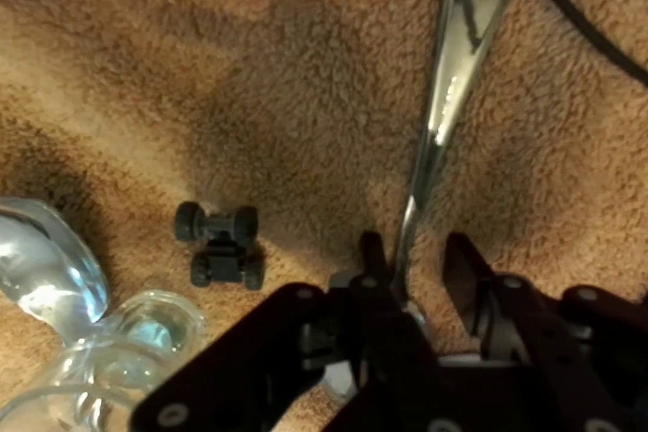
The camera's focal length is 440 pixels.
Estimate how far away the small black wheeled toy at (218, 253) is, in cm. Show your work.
Actual size: about 2.5 cm
Endpoints: (217, 282), (221, 214)
Apparent size = sqrt((221 - 217)^2 + (282 - 214)^2) = 68 px
Depth = focal length * actual size / apparent size = 440 * 2.5 / 68 = 16.2 cm
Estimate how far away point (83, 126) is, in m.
0.146
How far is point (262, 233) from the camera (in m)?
0.160
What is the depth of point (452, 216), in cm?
16.0
